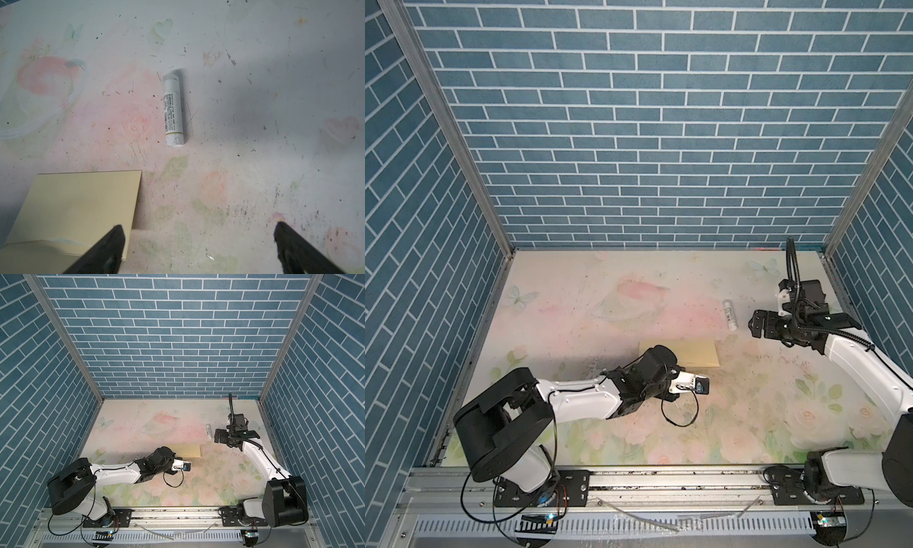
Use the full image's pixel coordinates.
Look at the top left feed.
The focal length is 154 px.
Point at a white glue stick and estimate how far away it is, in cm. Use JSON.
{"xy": [173, 111], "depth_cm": 21.6}
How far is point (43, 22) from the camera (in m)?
0.330
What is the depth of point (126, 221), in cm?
24.0
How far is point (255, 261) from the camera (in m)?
0.198
